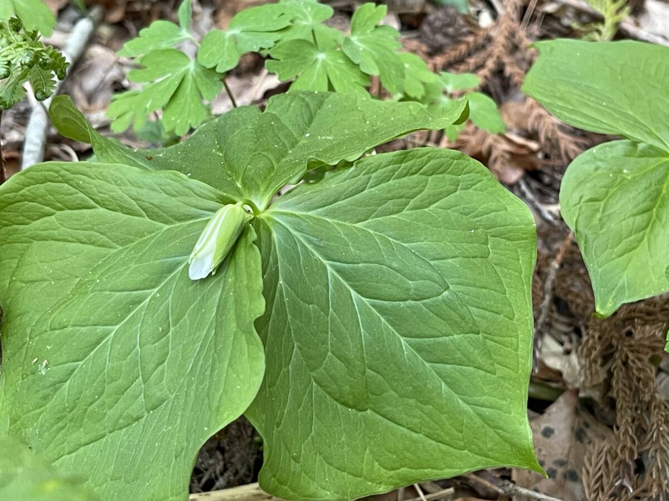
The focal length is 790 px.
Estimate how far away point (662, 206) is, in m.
0.289
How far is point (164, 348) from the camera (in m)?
0.246
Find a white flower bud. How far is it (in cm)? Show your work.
Pixel: (217, 240)
Opposite edges: (191, 279), (241, 204)
Span in the image = √((241 - 191)² + (279 - 204)²) = 90 px
Real span ≈ 2.8 cm
Depth = focal length · real span / span in the image = 790 · 2.8 / 90 = 24.6 cm
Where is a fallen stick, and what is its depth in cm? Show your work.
Pixel: (40, 108)
Opposite edges: (20, 168), (96, 5)
Span in the image = √((96 - 20)² + (168 - 5)²) = 180 px
Real span ≈ 9.5 cm
Depth = focal length · real span / span in the image = 790 · 9.5 / 180 = 41.7 cm
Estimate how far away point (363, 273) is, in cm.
25.7
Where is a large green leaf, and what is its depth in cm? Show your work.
Pixel: (276, 138)
Opposite edges: (62, 131), (460, 114)
Span in the image = √((460 - 62)² + (131 - 114)²) = 398 px
Real span ≈ 14.0 cm
Depth = focal length · real span / span in the image = 790 · 14.0 / 398 = 27.8 cm
